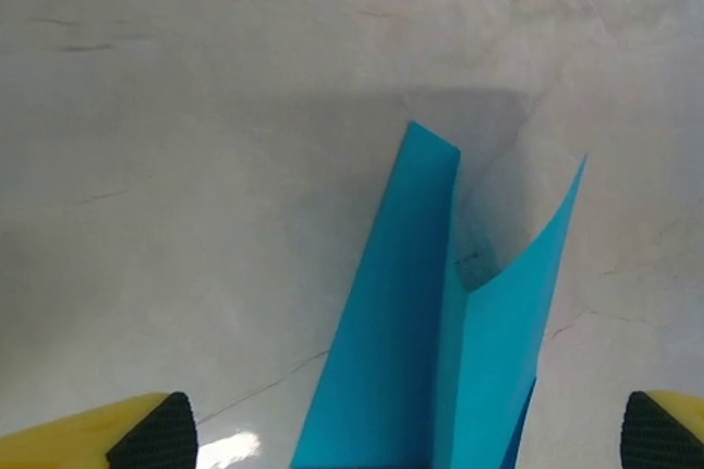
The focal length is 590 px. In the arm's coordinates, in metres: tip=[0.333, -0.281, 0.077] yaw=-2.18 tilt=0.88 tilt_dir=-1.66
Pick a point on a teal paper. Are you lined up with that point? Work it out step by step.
Teal paper: pixel (405, 459)
Spot straight below the gripper: (226, 348)
Gap right in the picture ≈ 0.057 m
Gap up in the picture ≈ -0.047 m
Picture right, in the arm's axes = (cos(yaw), sin(yaw)) = (cos(-2.18), sin(-2.18)) = (-0.572, -0.820)
Picture up, in the arm's axes = (-sin(yaw), cos(yaw)) = (0.820, -0.572)
Move = gap right × picture right + gap up × picture up = 0.057 × (-0.572, -0.820) + (-0.047) × (0.820, -0.572) = (-0.071, -0.020) m
Goal = tip + move = (0.333, -0.281) + (-0.071, -0.020) = (0.262, -0.301) m
Length of the move = √((-0.071)² + (-0.020)²) = 0.074 m
Lined up (within 0.02 m)? 0.074 ≥ 0.02, so no
